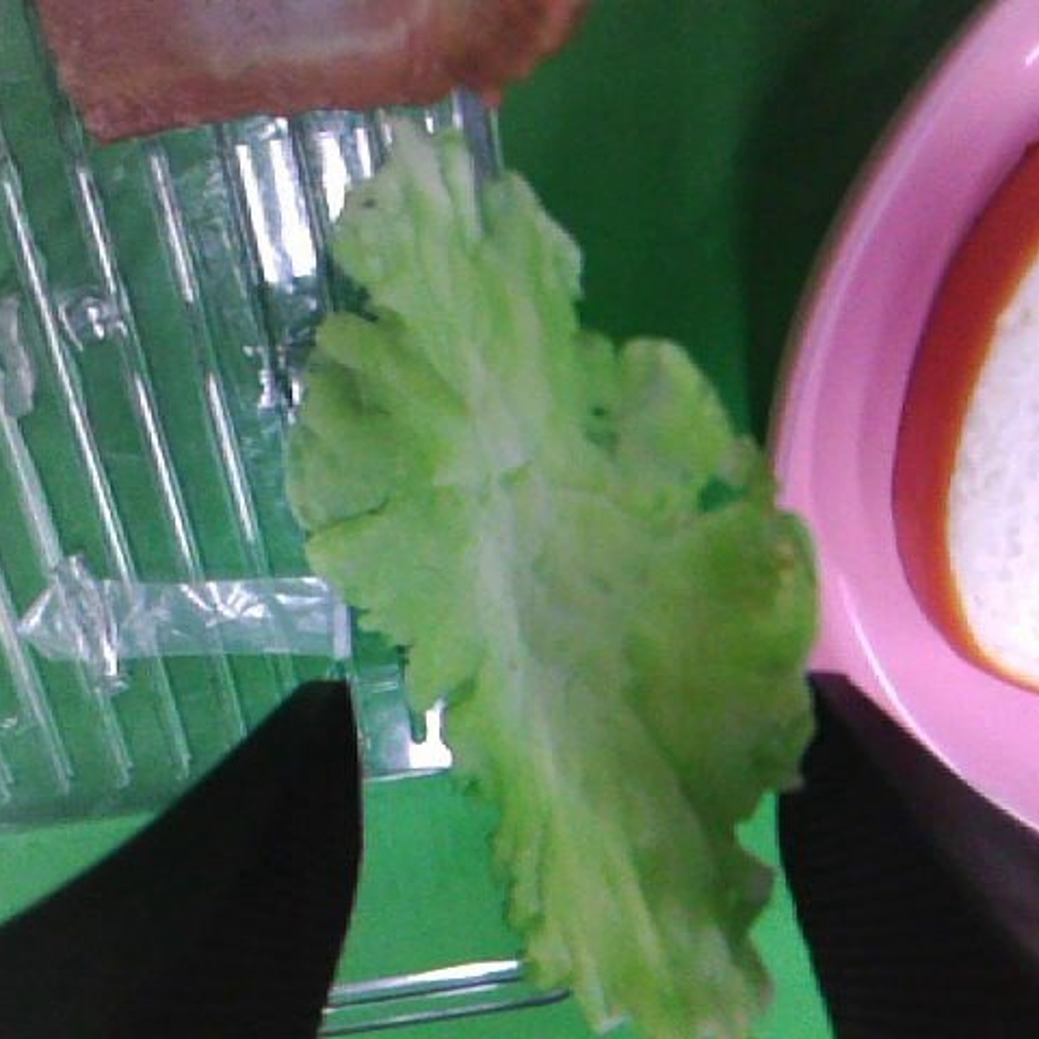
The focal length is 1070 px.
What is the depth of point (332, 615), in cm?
18.8
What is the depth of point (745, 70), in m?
0.16
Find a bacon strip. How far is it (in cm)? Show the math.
Pixel: (148, 66)
Endpoints: (59, 70), (529, 70)
Span in pixels = 529 - 59 = 470 px
Actual span ≈ 6.6 cm
Distance from the camera = focal length * actual span / span in pixels = 1070 * 6.6 / 470 = 15.0 cm
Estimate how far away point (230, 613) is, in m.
0.19
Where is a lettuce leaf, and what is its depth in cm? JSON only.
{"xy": [533, 496], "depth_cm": 11.7}
